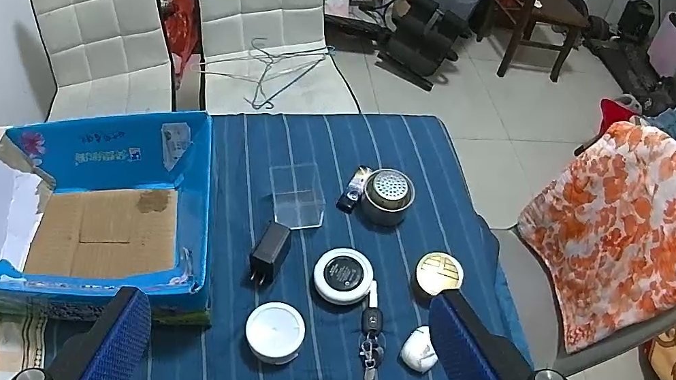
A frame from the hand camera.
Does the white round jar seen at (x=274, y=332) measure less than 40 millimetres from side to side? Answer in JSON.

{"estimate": false}

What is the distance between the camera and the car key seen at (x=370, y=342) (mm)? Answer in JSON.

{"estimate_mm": 476}

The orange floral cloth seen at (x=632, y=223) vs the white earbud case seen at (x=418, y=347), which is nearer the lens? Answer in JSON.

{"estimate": "white earbud case"}

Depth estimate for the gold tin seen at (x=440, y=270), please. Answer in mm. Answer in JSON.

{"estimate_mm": 513}

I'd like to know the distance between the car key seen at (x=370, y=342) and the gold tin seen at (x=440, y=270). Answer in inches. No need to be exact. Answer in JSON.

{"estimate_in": 5}

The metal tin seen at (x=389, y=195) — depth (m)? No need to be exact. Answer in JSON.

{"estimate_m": 0.55}

